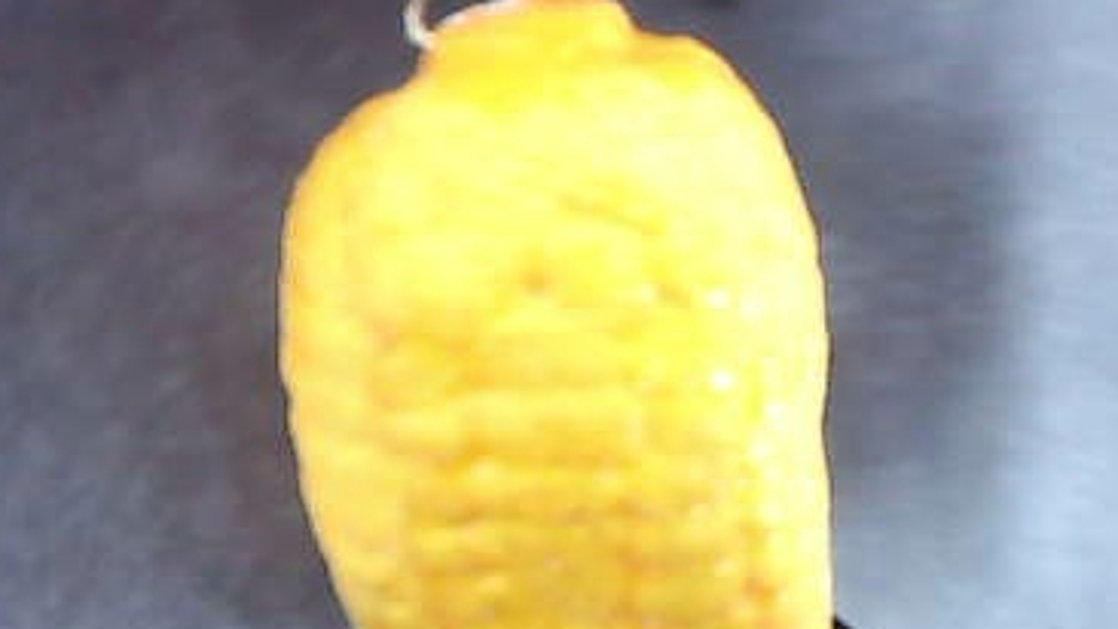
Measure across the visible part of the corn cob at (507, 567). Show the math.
Actual size ≈ 3.7 cm
Edges: (333, 582), (829, 541)
Size in pixels = √((829 - 333)² + (582 - 541)²) = 498 px
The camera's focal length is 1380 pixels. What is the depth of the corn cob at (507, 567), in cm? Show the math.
Distance from the camera = focal length · actual size / size in pixels = 1380 · 3.7 / 498 = 10.3 cm
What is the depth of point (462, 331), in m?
0.094
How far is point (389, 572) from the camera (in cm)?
9.8
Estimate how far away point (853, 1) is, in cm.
14.8
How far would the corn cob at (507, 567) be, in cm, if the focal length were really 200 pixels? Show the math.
Distance from the camera = focal length · actual size / size in pixels = 200 · 3.7 / 498 = 1.5 cm
